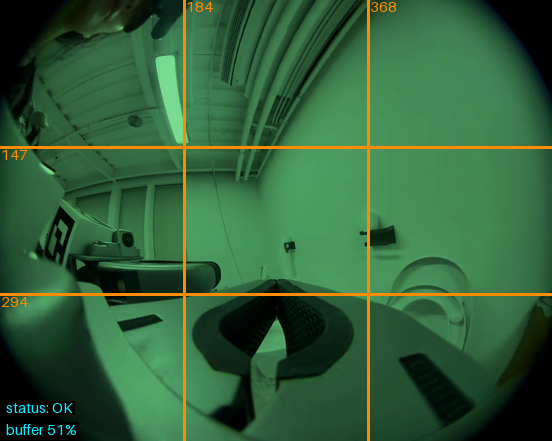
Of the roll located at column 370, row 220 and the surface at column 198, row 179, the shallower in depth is the roll located at column 370, row 220.
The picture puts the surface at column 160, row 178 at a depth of 2.15 m.
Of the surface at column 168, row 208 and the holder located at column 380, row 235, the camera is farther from the surface at column 168, row 208.
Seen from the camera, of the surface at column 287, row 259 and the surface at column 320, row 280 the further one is the surface at column 287, row 259.
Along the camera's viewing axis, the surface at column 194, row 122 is 1.43 m out.
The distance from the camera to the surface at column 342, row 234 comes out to 0.92 m.
